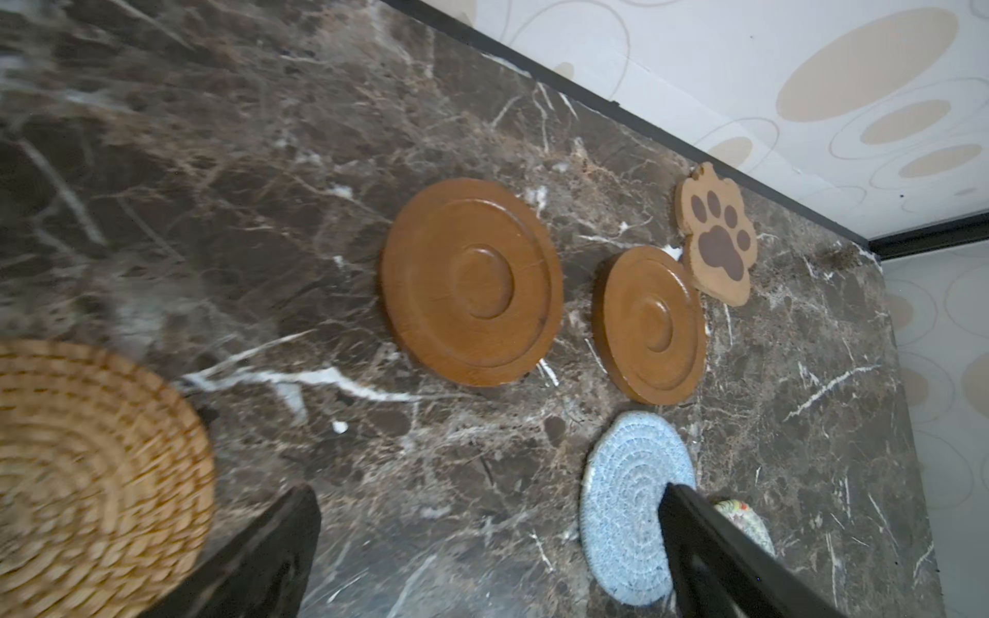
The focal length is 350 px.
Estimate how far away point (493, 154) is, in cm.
22.2
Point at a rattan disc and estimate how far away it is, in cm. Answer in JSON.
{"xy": [104, 445], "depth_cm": 11.9}
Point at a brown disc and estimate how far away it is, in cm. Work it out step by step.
Position in the image: (472, 275)
Edges: (471, 179), (471, 385)
Size in the image = 385 - 179 = 206 px
True size ~ 10.8 cm
Distance = focal length * true size / size in the image = 350 * 10.8 / 206 = 18.3 cm
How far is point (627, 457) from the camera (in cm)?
22.6
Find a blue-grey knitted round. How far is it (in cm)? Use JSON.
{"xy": [640, 458], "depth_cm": 23.1}
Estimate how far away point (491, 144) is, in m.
0.222
